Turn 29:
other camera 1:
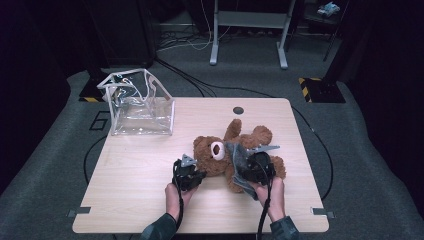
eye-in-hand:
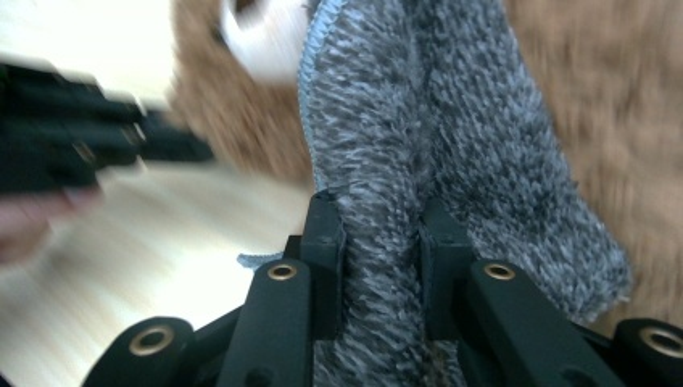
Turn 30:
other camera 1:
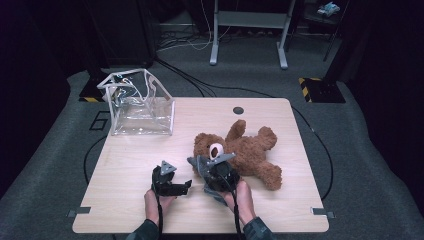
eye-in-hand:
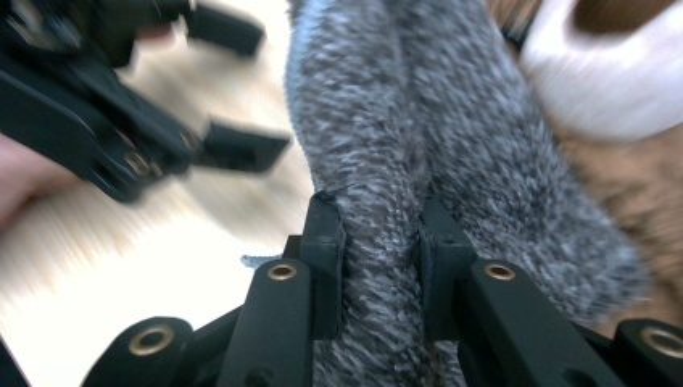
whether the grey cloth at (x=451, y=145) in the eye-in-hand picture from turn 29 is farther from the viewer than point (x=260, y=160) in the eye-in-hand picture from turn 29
no
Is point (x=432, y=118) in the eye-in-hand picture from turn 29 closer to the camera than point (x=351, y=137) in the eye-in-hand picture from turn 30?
no
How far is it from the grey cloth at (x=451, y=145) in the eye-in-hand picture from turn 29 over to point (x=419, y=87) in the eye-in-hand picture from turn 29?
about 2.5 cm
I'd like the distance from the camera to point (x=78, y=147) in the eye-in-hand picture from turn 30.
about 12.2 cm
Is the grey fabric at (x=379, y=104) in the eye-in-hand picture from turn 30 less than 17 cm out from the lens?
yes
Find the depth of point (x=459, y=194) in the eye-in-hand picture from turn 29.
about 12.4 cm
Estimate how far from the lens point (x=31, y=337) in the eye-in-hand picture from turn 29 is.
about 22.3 cm
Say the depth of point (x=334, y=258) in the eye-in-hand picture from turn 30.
about 7.6 cm
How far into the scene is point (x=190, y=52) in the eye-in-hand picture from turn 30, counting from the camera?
about 22.5 cm
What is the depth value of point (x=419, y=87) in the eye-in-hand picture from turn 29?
about 10.1 cm
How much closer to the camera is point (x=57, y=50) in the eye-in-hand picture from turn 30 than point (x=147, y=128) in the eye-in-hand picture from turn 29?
6.6 cm
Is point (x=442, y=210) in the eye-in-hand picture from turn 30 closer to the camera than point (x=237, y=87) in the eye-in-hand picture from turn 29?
yes
